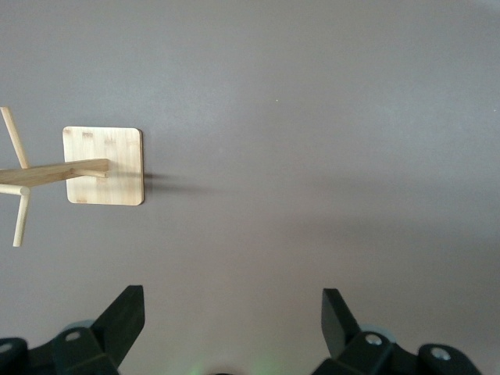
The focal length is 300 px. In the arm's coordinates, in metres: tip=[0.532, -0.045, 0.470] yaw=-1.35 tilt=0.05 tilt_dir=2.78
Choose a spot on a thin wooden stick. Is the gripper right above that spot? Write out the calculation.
Thin wooden stick: at (5, 111)
Spot straight below the gripper: (253, 191)
Error right in the image ≈ -0.316 m
Error up in the image ≈ 0.141 m
Image right, in the arm's axes = (cos(yaw), sin(yaw)) = (cos(-1.35), sin(-1.35)) = (0.219, -0.976)
Image up, in the arm's axes = (-sin(yaw), cos(yaw)) = (0.976, 0.219)
Move = error right * image right + error up * image up = -0.316 * (0.219, -0.976) + 0.141 * (0.976, 0.219) = (0.068, 0.339) m
Goal = tip + move = (0.532, -0.045) + (0.068, 0.339) = (0.600, 0.294) m
Distance to move = sqrt(0.068^2 + 0.339^2) = 0.346 m
Lined up (within 0.02 m)? 0.346 >= 0.02, so no
